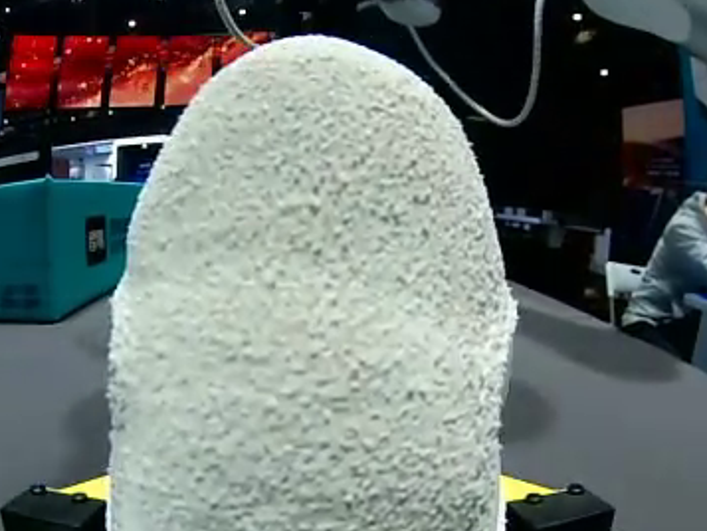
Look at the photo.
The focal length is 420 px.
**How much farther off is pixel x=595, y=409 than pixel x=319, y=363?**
173 mm

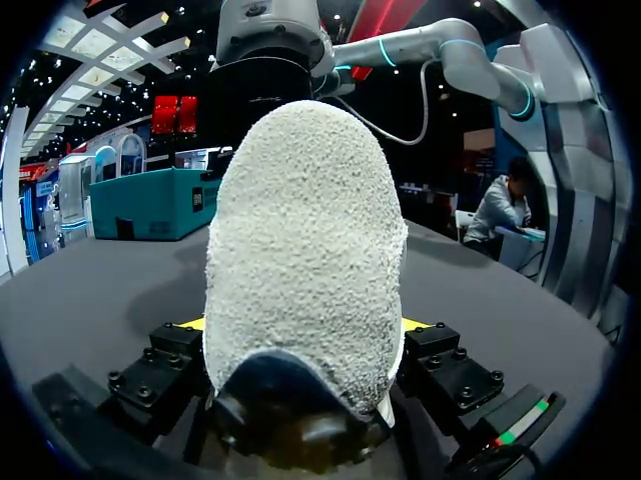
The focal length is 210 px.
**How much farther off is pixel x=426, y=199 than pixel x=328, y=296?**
2448 mm

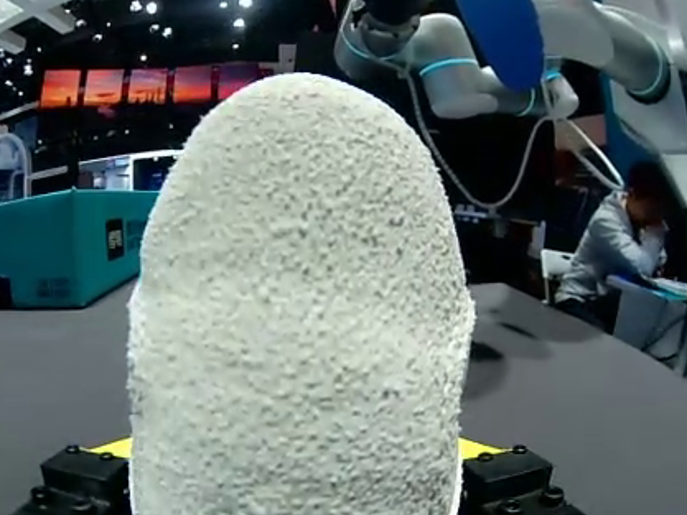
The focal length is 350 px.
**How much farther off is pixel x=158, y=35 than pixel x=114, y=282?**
4085 mm

